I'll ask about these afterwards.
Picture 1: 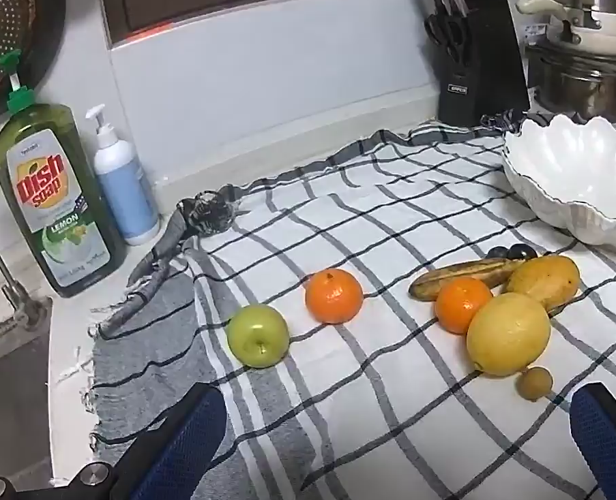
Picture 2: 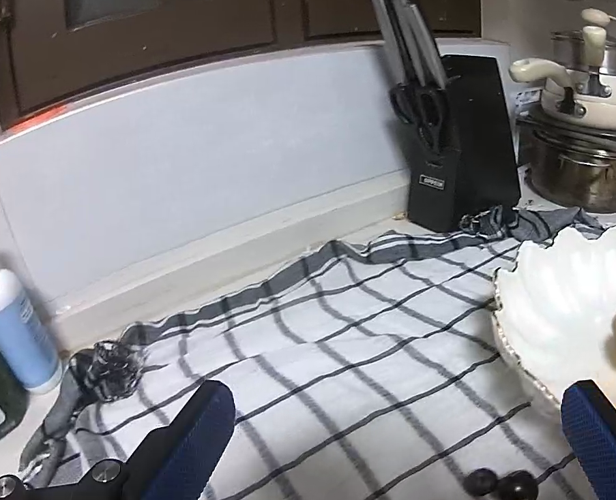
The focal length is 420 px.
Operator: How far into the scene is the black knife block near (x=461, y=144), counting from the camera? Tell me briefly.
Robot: Approximately 47.7 cm.
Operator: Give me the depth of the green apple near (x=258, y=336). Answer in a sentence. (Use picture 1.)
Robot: Its depth is about 30.7 cm.
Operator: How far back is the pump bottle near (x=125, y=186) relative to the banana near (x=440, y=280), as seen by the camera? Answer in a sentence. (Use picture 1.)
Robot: It's 15.9 cm farther away.
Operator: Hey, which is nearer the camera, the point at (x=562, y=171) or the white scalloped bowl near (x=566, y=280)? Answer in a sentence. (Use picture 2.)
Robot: The nearer one is the white scalloped bowl near (x=566, y=280).
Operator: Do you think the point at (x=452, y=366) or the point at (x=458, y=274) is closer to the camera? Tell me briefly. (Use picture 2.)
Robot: Should be the point at (x=452, y=366).
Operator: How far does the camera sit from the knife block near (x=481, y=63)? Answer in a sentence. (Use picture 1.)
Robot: I'd estimate 58.3 cm.
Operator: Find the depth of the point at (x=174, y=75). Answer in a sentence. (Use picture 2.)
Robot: The camera is 43.2 cm from the point at (x=174, y=75).
